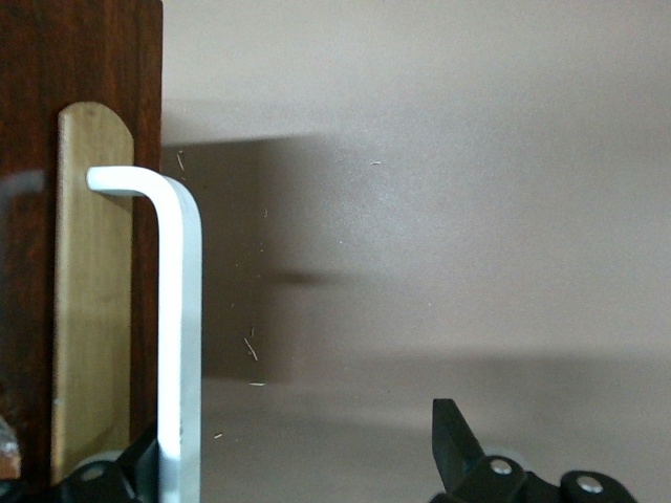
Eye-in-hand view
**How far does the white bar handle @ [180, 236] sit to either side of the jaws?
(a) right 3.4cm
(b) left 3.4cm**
b

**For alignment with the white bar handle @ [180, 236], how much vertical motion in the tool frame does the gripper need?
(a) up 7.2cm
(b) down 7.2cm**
a

